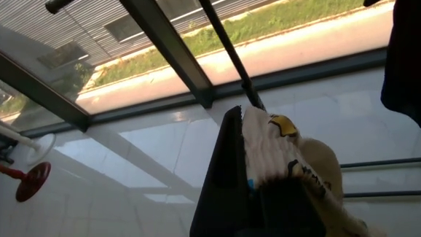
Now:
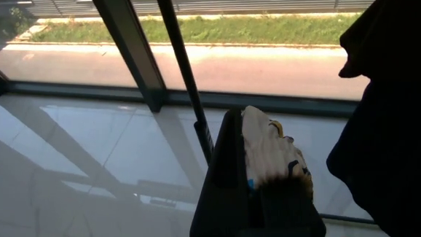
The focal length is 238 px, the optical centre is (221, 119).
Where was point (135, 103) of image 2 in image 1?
[189, 105]
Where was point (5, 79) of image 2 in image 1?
[87, 115]
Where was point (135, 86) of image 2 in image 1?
[186, 90]
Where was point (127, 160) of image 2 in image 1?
[196, 154]
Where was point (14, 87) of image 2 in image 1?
[95, 118]
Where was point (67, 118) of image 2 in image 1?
[140, 132]
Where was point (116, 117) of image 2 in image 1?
[178, 121]
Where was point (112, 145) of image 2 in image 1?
[180, 144]
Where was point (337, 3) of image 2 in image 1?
out of view
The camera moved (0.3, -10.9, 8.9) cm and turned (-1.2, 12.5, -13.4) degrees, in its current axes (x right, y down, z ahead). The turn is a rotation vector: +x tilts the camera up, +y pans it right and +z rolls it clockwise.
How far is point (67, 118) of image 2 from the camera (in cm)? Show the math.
Same point in image 1: (140, 132)
Lens distortion: small
Corrected for the turn = (140, 132) rotated by (1.2, -12.5, 13.4) degrees = (76, 100)
Shift in y = 100 - 118 = -18 px
Pixels from centre = 100 - 119 = -19 px
Depth = (focal length × move down - pixels from centre × move ahead) / shift = (238 × (-10.9) - (-19) × 8.9) / (-18) = (-2594.2 - (-169.1)) / (-18) = -2425.1 / (-18) = 134.7 cm
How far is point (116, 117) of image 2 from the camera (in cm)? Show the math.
Same point in image 1: (178, 121)
Lens distortion: small
Corrected for the turn = (178, 121) rotated by (1.2, -12.5, 13.4) degrees = (123, 99)
Shift in y = 99 - 117 = -18 px
Pixels from centre = 99 - 119 = -20 px
Depth = (focal length × move down - pixels from centre × move ahead) / shift = (238 × (-10.9) - (-20) × 8.9) / (-18) = (-2594.2 - (-178)) / (-18) = -2416.2 / (-18) = 134.2 cm
